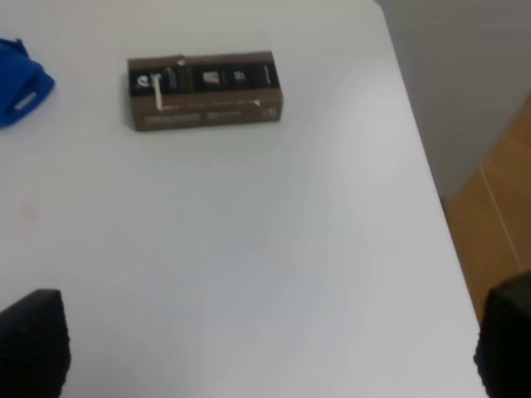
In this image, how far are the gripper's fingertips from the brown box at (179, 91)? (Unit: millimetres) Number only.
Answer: 395
